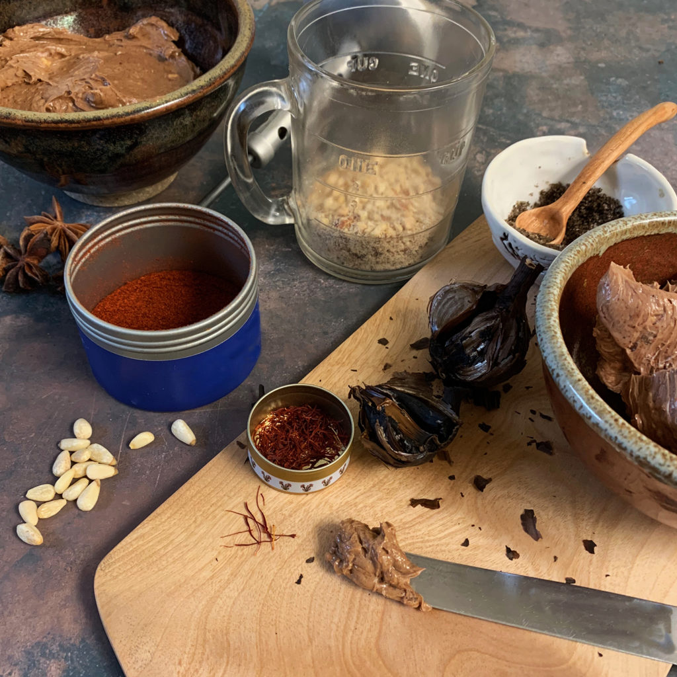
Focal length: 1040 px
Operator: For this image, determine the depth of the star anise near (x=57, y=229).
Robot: about 43.4 cm
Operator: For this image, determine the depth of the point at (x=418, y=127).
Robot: about 40.7 cm
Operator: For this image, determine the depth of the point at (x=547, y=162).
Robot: about 45.3 cm
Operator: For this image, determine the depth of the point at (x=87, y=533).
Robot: about 37.2 cm
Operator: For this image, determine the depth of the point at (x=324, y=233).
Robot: about 44.0 cm
